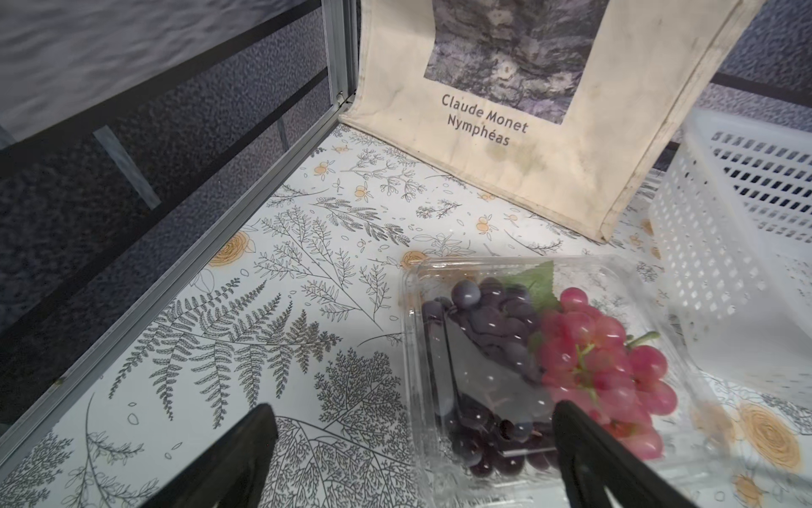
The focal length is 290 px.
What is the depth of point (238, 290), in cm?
23.4
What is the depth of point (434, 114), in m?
0.34
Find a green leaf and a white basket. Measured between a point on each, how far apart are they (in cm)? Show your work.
Green leaf: at (537, 277), depth ≈ 19.5 cm
White basket: at (731, 207), depth ≈ 19.8 cm
Difference across the image ≈ 14.5 cm
Depth difference = 19.8 - 19.5 = 0.3 cm
Straight-line distance = √(difference across the image² + depth difference²) = √(14.5² + 0.3²) = 14.5 cm
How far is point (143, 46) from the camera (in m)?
0.21
